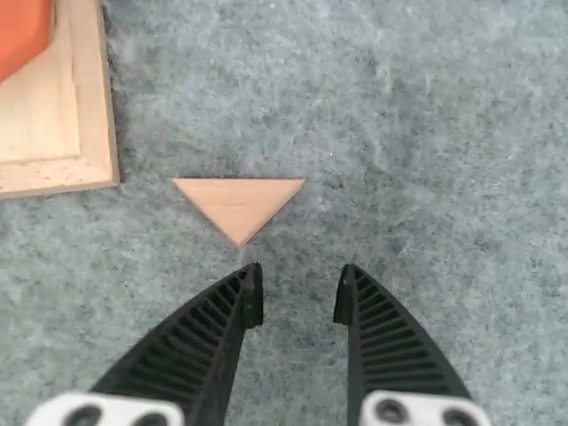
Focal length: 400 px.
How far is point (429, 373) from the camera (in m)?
0.09
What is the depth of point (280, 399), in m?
0.14
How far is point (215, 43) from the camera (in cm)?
16.3
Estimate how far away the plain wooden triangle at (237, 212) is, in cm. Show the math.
Actual span ≈ 2.4 cm
Opposite edges: (237, 244), (238, 178)
Apparent span = √((238 − 237)² + (244 − 178)²) = 66 px
Depth = focal length × actual span ÷ apparent span = 400 × 2.4 ÷ 66 = 14.5 cm
